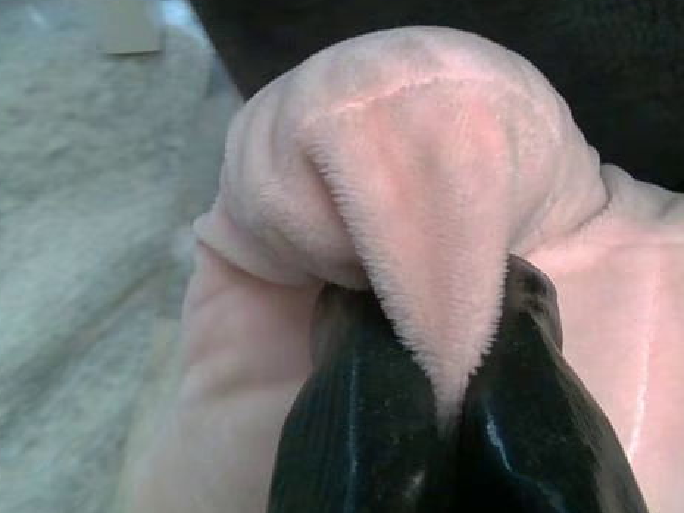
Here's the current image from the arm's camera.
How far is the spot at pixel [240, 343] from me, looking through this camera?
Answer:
The camera is 0.12 m from the spot at pixel [240, 343].
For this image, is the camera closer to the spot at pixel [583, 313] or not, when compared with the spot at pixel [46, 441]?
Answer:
Yes.
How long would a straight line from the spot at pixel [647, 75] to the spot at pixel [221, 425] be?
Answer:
Around 0.16 m.
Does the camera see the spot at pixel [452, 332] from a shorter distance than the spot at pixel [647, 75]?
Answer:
Yes.
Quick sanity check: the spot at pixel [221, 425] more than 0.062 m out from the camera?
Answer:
Yes.
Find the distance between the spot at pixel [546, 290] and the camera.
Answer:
Somewhere near 0.08 m.
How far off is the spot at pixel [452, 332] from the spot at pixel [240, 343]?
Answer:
Around 0.07 m, point to point.
